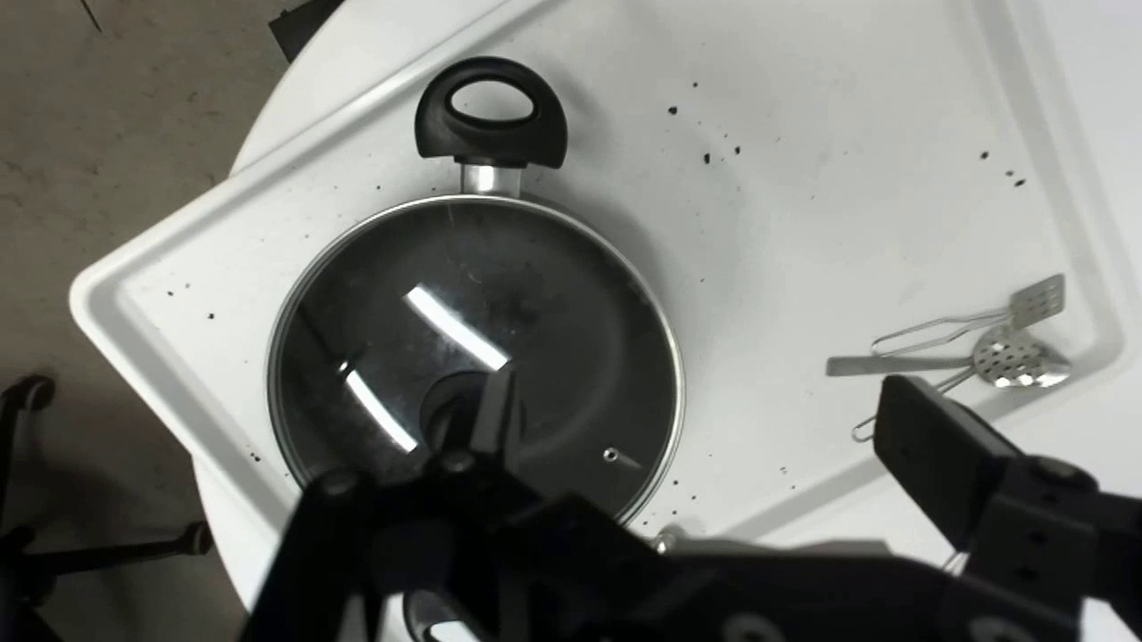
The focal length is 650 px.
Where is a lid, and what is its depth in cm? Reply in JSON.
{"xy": [469, 283], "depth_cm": 45.0}
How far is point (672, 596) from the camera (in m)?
0.079
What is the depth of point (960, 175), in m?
0.484
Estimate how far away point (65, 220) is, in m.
1.281
